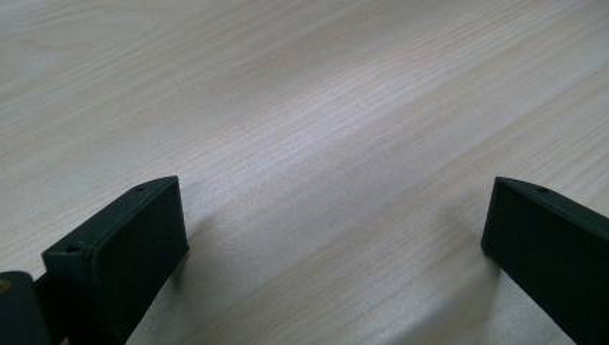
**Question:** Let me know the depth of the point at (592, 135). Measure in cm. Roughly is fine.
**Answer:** Approximately 12 centimeters

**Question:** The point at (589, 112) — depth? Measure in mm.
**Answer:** Approximately 122 millimeters

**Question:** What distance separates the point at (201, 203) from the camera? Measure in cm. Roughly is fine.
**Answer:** Approximately 11 centimeters

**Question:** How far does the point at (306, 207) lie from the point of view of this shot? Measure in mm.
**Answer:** Approximately 107 millimeters

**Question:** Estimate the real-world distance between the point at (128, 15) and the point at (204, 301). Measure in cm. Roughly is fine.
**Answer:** Approximately 14 centimeters

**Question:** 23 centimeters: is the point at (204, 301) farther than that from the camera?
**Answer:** No

